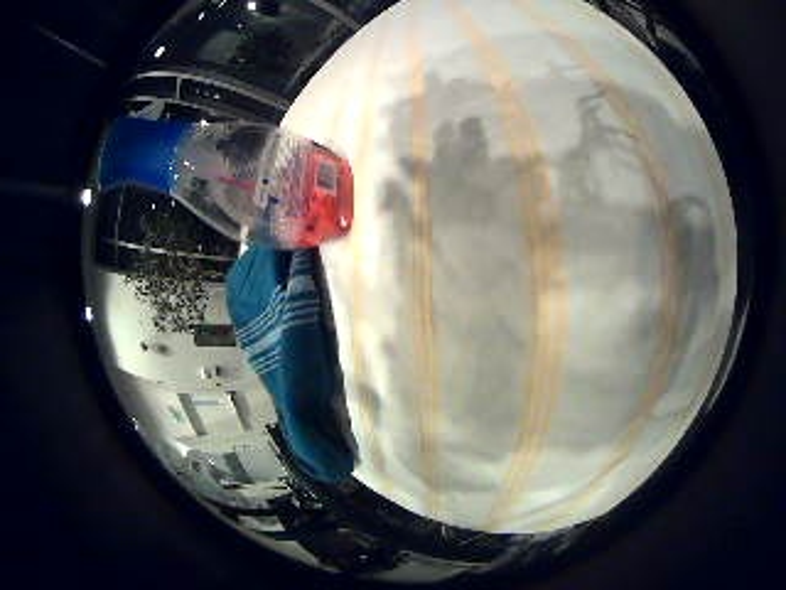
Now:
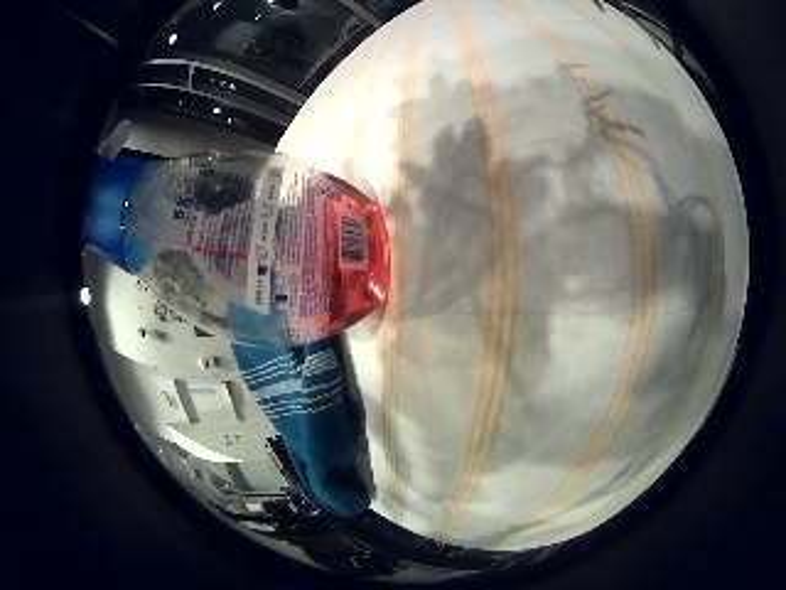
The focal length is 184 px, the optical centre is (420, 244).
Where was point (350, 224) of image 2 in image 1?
[325, 168]
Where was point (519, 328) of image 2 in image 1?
[433, 210]
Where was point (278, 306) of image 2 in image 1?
[273, 205]
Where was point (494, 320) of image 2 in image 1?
[417, 210]
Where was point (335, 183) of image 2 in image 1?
[315, 147]
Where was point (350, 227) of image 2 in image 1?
[325, 169]
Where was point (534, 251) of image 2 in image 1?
[438, 159]
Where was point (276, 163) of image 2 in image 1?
[277, 132]
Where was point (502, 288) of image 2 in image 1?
[420, 188]
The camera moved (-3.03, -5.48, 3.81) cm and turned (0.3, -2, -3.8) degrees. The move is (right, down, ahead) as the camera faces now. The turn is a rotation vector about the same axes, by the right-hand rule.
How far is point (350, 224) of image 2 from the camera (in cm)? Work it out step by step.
In image 1: (325, 168)
Lens distortion: too large to triangulate
Estimated depth ~ 10.0 cm
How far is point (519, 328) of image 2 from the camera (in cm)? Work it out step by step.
In image 1: (433, 210)
Lens distortion: too large to triangulate
Estimated depth ~ 7.0 cm
